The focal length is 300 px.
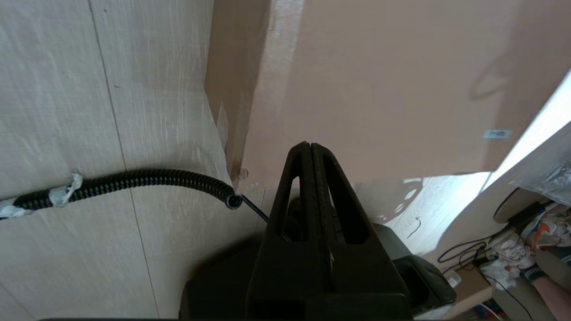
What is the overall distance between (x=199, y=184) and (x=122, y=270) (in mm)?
292

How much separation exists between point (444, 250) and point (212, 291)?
2.773 feet

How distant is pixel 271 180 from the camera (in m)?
0.246

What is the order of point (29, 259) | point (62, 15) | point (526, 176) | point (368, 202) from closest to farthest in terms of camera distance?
point (62, 15) → point (29, 259) → point (368, 202) → point (526, 176)

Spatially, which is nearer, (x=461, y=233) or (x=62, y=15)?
(x=62, y=15)

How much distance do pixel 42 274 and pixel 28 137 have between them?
0.277 meters

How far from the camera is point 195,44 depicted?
312 mm

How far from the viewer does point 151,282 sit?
57.6cm

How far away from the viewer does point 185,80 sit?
1.094ft

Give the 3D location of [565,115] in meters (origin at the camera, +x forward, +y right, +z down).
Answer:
(0.639, 0.601, -0.098)

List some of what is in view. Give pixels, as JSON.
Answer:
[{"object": "shoebox", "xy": [380, 79]}]

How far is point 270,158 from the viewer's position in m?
0.237

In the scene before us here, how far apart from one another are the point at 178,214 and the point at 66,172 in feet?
0.545

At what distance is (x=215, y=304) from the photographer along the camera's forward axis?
474 millimetres

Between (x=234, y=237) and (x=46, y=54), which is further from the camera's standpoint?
(x=234, y=237)

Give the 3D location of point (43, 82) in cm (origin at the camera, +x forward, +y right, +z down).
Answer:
(28.9, -23.8, -7.6)

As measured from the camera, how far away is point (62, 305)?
0.533m

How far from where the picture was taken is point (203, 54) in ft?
1.056
